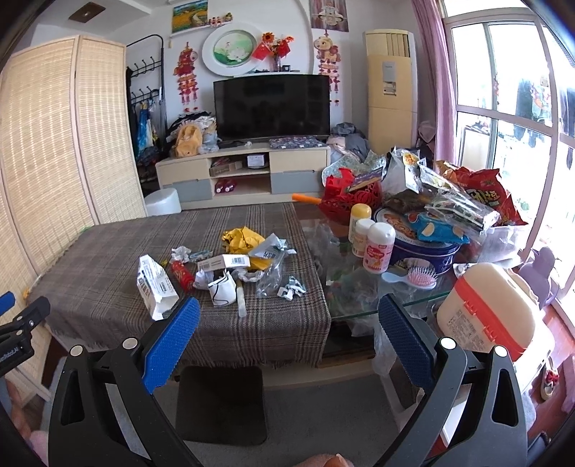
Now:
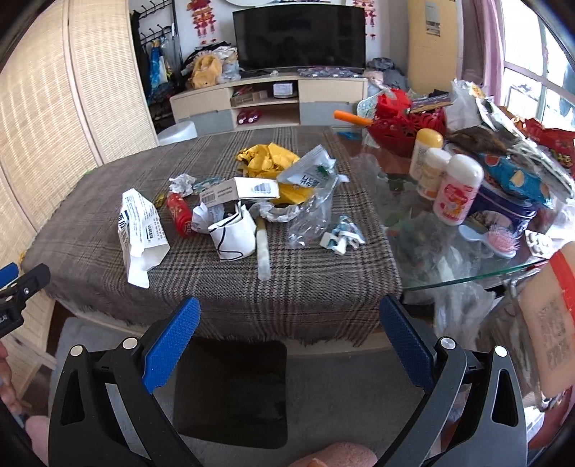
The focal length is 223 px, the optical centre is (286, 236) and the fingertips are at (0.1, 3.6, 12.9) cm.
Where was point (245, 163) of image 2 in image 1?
[227, 242]
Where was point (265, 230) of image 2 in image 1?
[241, 287]
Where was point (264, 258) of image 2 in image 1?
[242, 303]
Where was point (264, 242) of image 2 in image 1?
[242, 294]
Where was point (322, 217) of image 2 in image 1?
[277, 277]
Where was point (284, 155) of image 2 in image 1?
[253, 237]
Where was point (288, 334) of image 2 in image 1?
[261, 358]
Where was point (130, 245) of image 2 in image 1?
[153, 295]
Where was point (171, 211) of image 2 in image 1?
[176, 273]
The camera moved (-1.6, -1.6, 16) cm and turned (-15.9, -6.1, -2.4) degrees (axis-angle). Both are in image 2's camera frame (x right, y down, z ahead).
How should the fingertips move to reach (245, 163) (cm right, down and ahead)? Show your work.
Match in image 1: (227, 242)
Lens distortion: too large to triangulate
Depth by eye ≈ 31.7 cm
Right of the camera ≈ -6.2 cm
Down from the camera ≈ -11.0 cm
Offset = (right, down, depth) − fingertips = (-6.2, -11.0, 31.7) − (0.1, 3.6, 12.9) = (-6.3, -14.6, 18.8) cm
Would closing now pinch that exact spot? no
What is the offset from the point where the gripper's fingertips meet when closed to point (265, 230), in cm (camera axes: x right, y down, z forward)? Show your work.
Match in image 1: (241, 287)
Lens distortion: small
Corrected for the turn = (241, 287) rotated by (15.9, 6.1, 2.4) degrees = (265, 223)
Disparity in y = 223 − 230 = -7 px, too small to triangulate
Depth by eye ≈ 28.8 cm
Right of the camera = (x − centre x) × depth / focal length = (265 − 286) × 28.8 / 223 = -2.7 cm
Down from the camera = (y − centre y) × depth / focal length = (230 − 236) × 28.8 / 223 = -0.8 cm
Offset = (right, down, depth) − fingertips = (-2.7, -0.8, 28.8) − (0.1, 3.6, 12.9) = (-2.8, -4.4, 15.9) cm
Would closing now pinch that exact spot? no
